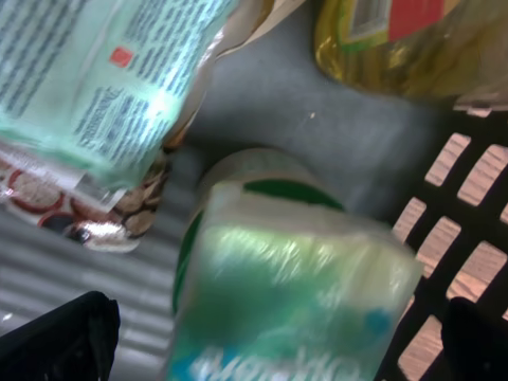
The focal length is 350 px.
Query: Tell me the end-effector-frame translation to the label near x=378, y=21. Use inches. Digits only. Use signs: + is right and down and forward.
Result: +1.2, -2.9, +1.7
